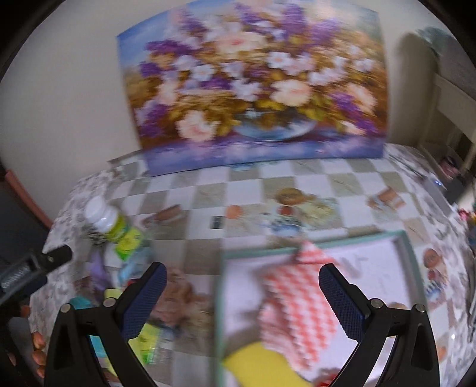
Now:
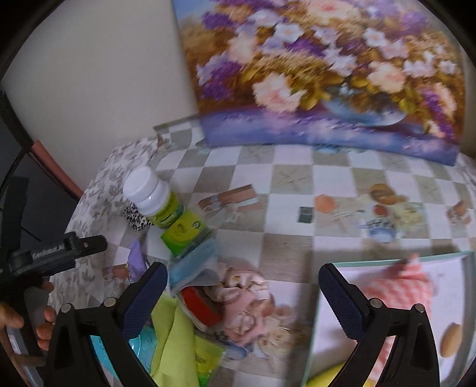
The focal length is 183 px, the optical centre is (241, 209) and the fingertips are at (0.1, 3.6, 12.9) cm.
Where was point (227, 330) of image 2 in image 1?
[159, 315]
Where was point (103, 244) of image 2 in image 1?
[68, 254]
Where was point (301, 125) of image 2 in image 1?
[219, 150]
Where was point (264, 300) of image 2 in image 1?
[184, 289]
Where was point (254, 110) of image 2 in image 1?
[181, 143]
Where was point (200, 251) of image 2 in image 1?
[140, 257]
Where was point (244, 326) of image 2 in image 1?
[170, 310]
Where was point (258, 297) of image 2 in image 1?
[179, 287]
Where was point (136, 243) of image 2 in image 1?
[97, 257]
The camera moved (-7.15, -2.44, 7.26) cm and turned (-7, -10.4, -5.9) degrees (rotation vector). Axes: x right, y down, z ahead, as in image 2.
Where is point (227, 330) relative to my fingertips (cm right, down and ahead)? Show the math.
Same point in image 1: (159, 315)
Lens distortion: large, but it has little effect on this depth
Corrected for the turn = (159, 315) rotated by (7, 10.4, 5.9) degrees = (192, 275)
Parallax in y = 275 - 330 = -55 px
Pixels from centre = 275 - 209 = 66 px
Depth = (focal length * move down - pixels from centre * move ahead) / parallax = (183 * (-2.44) - 66 * 7.26) / (-55) = (-446.52 - 479.16) / (-55) = -925.68 / (-55) = 16.8 cm
Right of the camera ~ -1.5 cm
Down from the camera ~ 13.2 cm
Offset = (right, down, depth) - fingertips = (-1.5, 13.2, 16.8) - (0.1, 3.6, 12.9) = (-1.6, 9.6, 3.9) cm
Between the fingers? no
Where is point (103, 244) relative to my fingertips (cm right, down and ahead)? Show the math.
Same point in image 1: (68, 254)
Lens distortion: too large to triangulate
Estimated depth ~ 16.1 cm
Right of the camera ~ -15.6 cm
Down from the camera ~ 4.0 cm
Offset = (right, down, depth) - fingertips = (-15.6, 4.0, 16.1) - (0.1, 3.6, 12.9) = (-15.7, 0.4, 3.2) cm
Between the fingers? no
